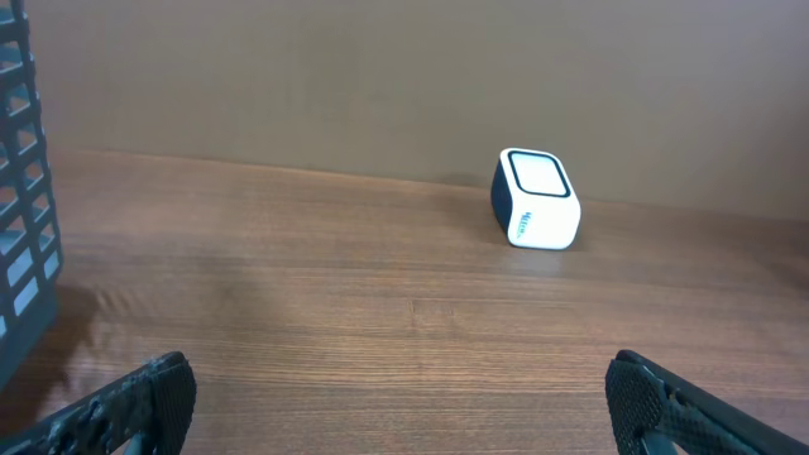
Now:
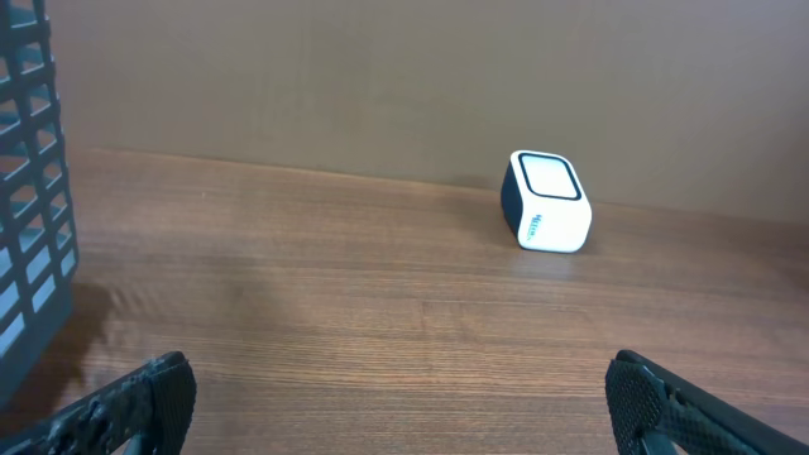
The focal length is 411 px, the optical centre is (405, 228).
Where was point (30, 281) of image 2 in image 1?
[12, 284]
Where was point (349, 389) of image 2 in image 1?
[339, 389]
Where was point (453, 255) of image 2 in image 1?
[443, 254]
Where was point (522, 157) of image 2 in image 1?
[512, 155]
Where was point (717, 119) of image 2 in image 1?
[703, 116]
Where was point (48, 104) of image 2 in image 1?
[28, 103]
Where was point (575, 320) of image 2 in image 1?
[565, 316]
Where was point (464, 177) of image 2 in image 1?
[454, 175]
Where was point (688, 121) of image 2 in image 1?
[675, 119]
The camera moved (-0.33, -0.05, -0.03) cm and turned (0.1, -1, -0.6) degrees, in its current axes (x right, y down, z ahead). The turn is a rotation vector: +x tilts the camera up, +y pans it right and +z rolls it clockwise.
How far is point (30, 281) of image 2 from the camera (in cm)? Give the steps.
In image 1: (12, 284)
Lens distortion: small
Without the rotation = (12, 284) rotated by (-0.1, 1, 0.6) degrees = (25, 280)
Disparity in x = 25 − 30 = -5 px, too small to triangulate
Depth by eye ≈ 24.3 cm
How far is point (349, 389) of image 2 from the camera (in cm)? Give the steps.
In image 1: (339, 389)
Lens distortion: small
Without the rotation = (339, 389) rotated by (-0.1, 1, 0.6) degrees = (345, 389)
Disparity in x = 345 − 349 = -4 px, too small to triangulate
Depth by eye ≈ 29.3 cm
